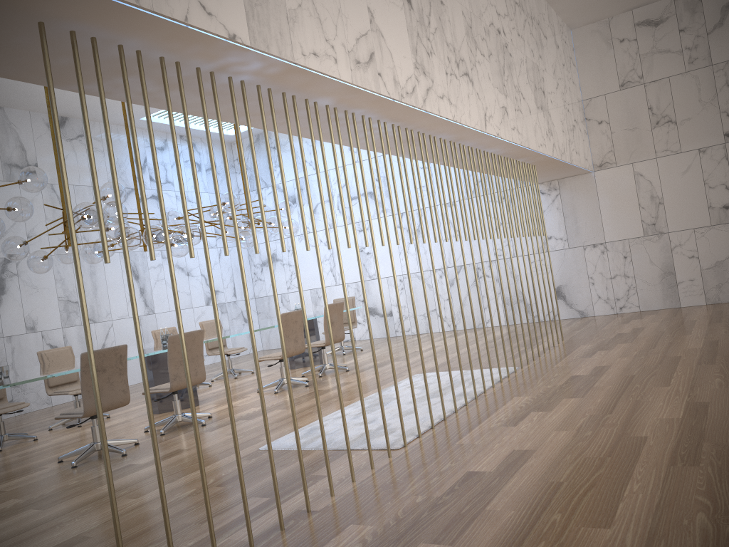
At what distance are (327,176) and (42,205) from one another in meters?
8.42

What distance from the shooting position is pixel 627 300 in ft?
35.5

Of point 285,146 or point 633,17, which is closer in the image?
point 633,17

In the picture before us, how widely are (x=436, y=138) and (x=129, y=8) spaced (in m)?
3.93

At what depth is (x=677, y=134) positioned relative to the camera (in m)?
10.3

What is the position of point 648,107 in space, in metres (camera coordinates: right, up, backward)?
(4.71, 2.75, -10.45)

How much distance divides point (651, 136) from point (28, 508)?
10110 millimetres

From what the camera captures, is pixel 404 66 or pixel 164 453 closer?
pixel 404 66

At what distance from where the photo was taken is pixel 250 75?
363cm

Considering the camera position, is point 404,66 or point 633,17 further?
point 633,17

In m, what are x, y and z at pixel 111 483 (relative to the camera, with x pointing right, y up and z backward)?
(-1.00, -0.83, -2.50)

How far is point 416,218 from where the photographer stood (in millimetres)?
12736

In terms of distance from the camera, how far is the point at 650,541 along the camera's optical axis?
101 inches

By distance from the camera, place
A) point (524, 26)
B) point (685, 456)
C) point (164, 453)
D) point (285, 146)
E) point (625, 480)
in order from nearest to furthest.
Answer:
point (625, 480) < point (685, 456) < point (164, 453) < point (524, 26) < point (285, 146)

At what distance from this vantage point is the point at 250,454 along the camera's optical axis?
16.7ft

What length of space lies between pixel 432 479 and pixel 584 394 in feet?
6.98

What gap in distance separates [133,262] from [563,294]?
810 cm

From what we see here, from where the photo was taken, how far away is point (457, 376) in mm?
7066

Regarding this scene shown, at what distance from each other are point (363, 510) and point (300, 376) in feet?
19.5

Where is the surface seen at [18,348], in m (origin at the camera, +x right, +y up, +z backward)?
(-5.51, -1.20, -10.06)

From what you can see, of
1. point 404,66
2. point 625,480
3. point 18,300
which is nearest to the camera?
point 625,480

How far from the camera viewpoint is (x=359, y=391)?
13.6 feet

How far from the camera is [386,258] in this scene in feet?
43.1
